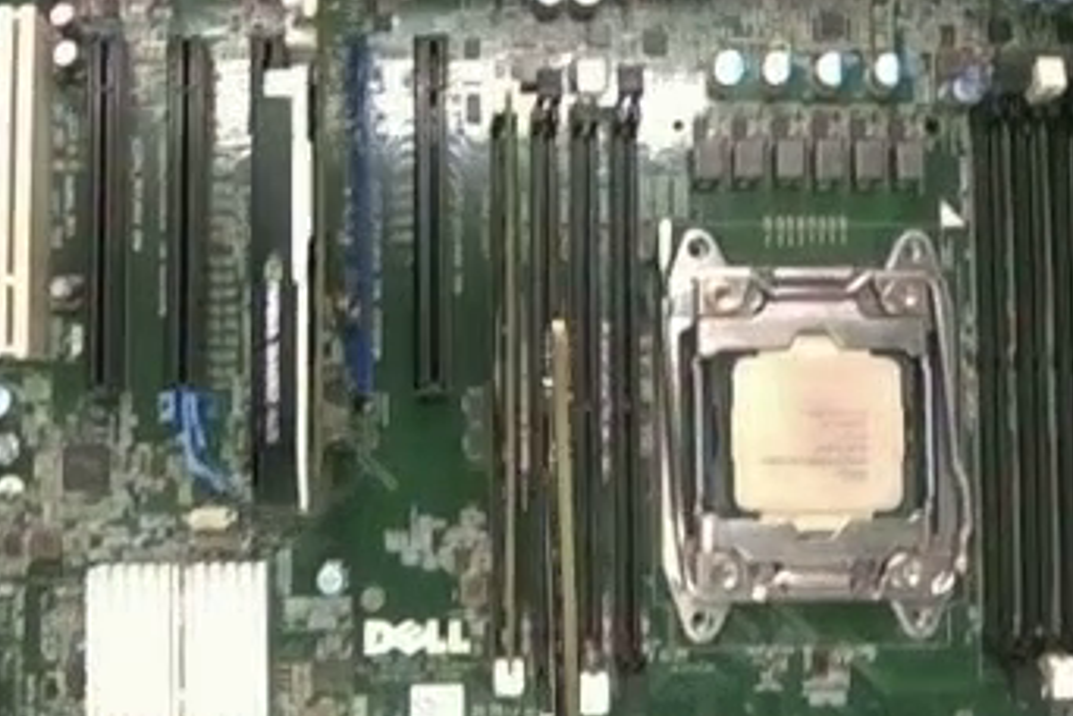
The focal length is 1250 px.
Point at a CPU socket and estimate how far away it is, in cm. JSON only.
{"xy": [811, 394], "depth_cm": 31.0}
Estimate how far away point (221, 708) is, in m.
0.301
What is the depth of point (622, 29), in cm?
32.1
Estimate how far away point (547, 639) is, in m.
0.309
